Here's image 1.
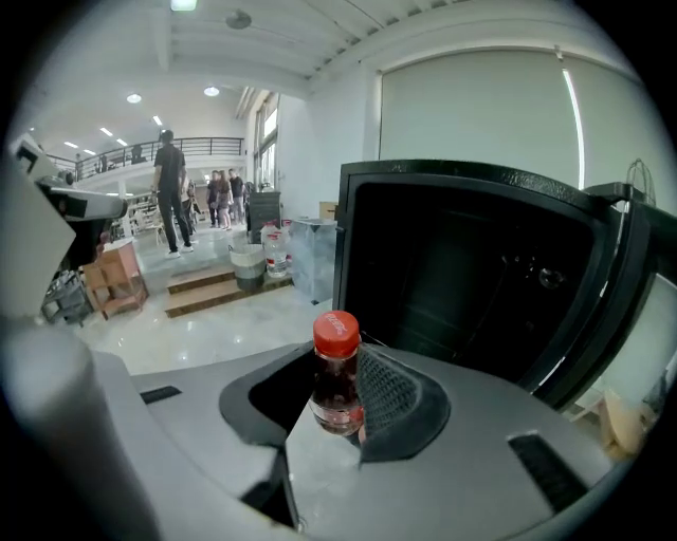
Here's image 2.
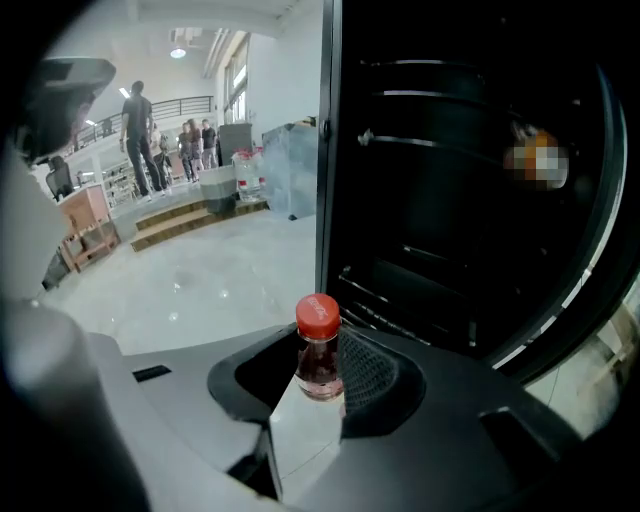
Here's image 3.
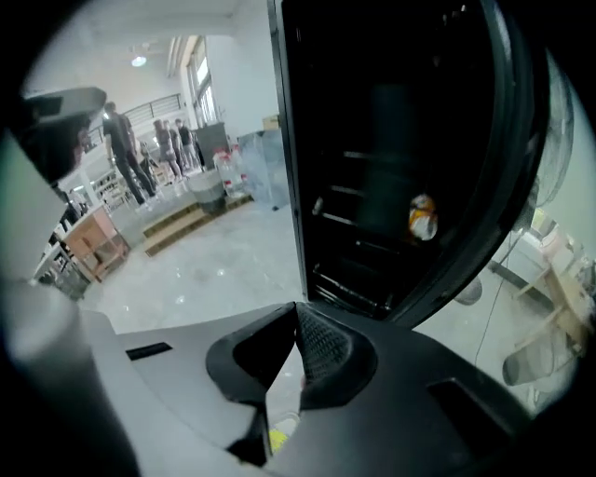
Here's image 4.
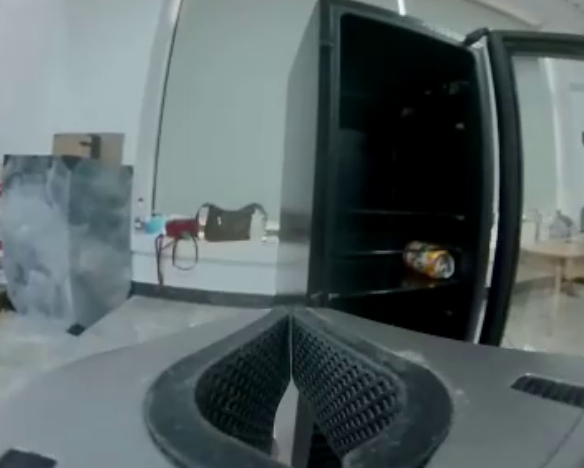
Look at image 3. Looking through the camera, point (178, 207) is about one hundred forty-nine centimetres away.
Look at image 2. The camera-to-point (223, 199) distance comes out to one hundred twenty-one centimetres.
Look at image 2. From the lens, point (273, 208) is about one hundred forty-nine centimetres away.
